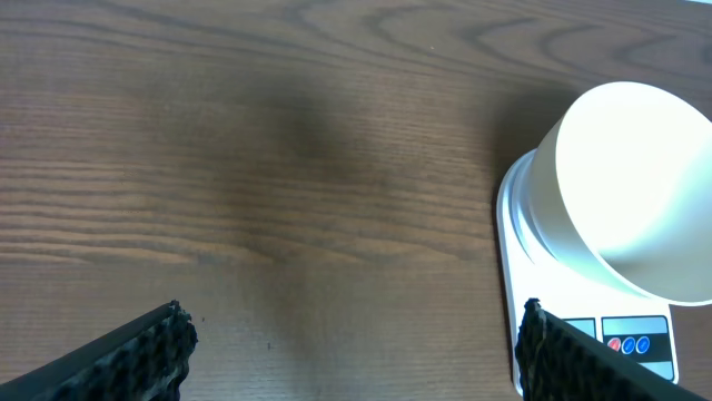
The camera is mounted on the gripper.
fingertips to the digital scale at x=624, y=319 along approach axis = 6 inches
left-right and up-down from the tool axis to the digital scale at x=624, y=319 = 9 inches to the right, 6 inches down
